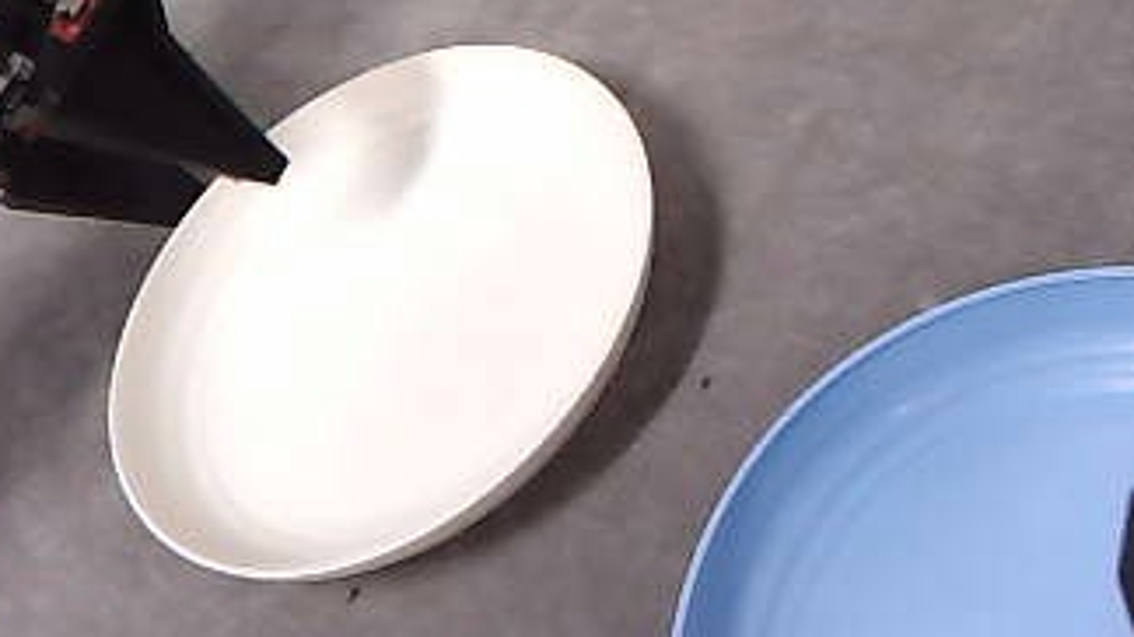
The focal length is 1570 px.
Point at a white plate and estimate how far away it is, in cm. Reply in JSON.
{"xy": [362, 348], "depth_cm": 51.2}
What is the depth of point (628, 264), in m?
0.47
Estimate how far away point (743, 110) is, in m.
0.51
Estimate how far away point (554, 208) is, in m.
0.51
